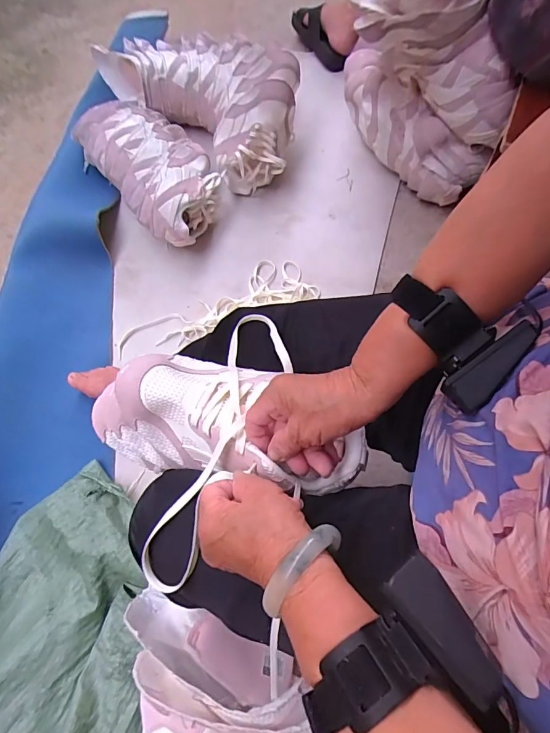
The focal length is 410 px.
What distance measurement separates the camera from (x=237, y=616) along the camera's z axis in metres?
0.35

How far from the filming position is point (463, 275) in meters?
0.26

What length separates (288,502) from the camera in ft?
0.93

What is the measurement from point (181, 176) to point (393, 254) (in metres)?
0.46

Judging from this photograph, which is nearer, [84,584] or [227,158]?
[84,584]

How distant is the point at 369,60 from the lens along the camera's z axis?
2.643 feet

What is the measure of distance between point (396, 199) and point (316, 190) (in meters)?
0.17

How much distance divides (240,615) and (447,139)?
2.732 feet

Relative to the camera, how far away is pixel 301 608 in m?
0.24

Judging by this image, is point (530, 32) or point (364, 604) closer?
point (364, 604)

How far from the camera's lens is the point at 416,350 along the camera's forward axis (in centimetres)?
28.2

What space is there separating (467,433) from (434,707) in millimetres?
159

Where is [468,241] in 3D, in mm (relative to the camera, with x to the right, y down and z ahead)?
(122, -79, 259)

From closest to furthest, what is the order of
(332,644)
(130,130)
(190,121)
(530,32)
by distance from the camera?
(332,644) → (530,32) → (130,130) → (190,121)

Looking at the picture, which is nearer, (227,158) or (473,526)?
(473,526)

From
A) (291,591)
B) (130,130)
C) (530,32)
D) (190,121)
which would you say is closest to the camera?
(291,591)

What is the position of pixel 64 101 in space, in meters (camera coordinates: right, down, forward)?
(-0.511, -0.643, 1.004)

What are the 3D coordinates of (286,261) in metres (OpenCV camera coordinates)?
(0.024, -0.217, 0.852)

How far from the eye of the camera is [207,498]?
30.2cm

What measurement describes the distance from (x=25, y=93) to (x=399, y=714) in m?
1.39

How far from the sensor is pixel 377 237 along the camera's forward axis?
882mm

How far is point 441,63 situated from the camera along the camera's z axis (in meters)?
0.69

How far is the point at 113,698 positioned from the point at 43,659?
11.9 centimetres
